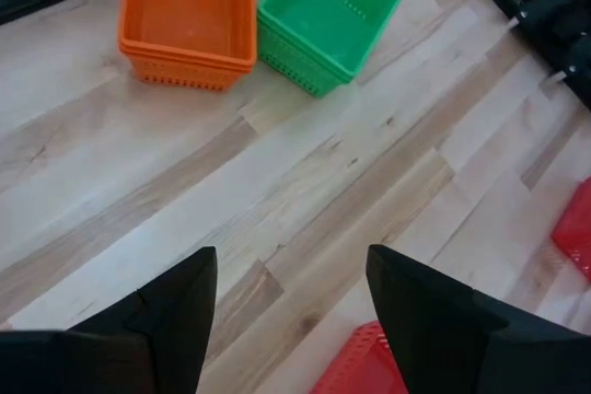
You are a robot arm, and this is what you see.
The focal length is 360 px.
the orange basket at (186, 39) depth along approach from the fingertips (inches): 11.8
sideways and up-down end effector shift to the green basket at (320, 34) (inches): 2.4 right and 3.9 up
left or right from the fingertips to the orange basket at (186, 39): left
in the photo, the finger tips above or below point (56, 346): above
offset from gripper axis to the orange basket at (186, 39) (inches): 3.4 left and 3.4 up
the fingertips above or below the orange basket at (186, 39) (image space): below
